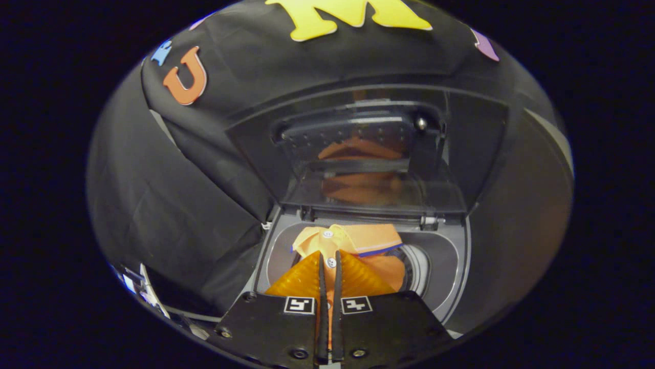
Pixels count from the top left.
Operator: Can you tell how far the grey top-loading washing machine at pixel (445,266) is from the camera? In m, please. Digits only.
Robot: 0.187
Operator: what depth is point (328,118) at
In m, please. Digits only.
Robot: 0.154
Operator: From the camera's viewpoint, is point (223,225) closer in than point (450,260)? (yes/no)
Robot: No
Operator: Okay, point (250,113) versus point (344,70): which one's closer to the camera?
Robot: point (344,70)
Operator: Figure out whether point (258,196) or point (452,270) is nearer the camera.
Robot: point (452,270)
